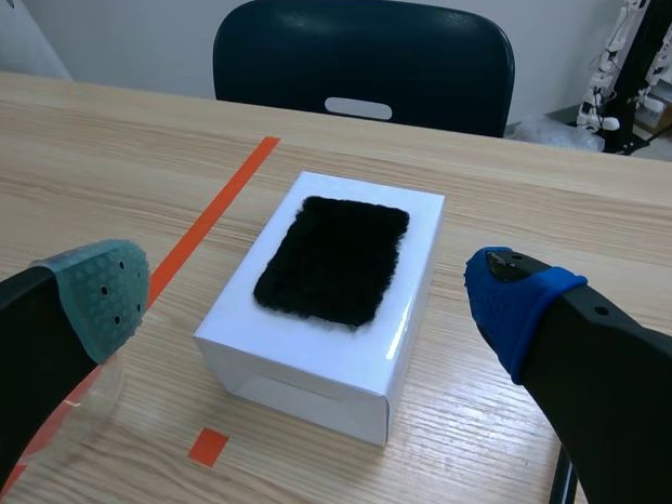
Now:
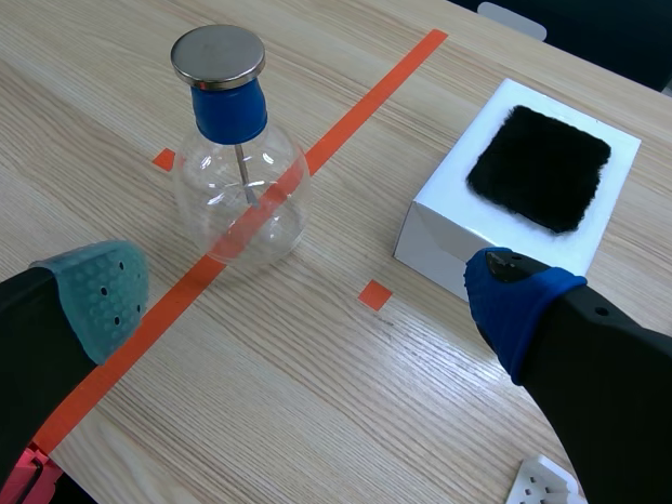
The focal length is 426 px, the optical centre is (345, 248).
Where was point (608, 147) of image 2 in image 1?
[405, 214]
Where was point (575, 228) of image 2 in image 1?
[373, 316]
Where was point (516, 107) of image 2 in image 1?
[307, 199]
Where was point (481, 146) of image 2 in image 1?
[271, 251]
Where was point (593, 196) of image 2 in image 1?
[393, 272]
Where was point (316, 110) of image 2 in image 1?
[144, 250]
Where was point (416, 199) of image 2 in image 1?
[197, 332]
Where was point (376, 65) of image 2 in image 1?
[208, 187]
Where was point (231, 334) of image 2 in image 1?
out of view
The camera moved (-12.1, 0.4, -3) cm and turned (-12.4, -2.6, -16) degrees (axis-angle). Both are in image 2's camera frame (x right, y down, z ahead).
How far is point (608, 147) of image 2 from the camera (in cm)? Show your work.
In image 1: (405, 214)
Lens distortion: small
Without the rotation = (405, 214) rotated by (12.4, 2.6, 16) degrees = (448, 141)
Disparity in x = 448 − 608 = -160 px
Pixels from centre = 448 − 345 = 103 px
Depth = (focal length × move right − pixels from centre × move ahead) ÷ disparity = (426 × (-12.1) − 103 × (-3)) ÷ (-160) = (-5154.6 − (-309)) ÷ (-160) = -4845.6 ÷ (-160) = 30.3 cm
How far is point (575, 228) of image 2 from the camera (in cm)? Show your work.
In image 1: (373, 316)
Lens distortion: small
Without the rotation = (373, 316) rotated by (12.4, 2.6, 16) degrees = (385, 232)
Disparity in x = 385 − 575 = -190 px
Pixels from centre = 385 − 345 = 40 px
Depth = (focal length × move right − pixels from centre × move ahead) ÷ disparity = (426 × (-12.1) − 40 × (-3)) ÷ (-190) = (-5154.6 − (-120)) ÷ (-190) = -5034.6 ÷ (-190) = 26.5 cm
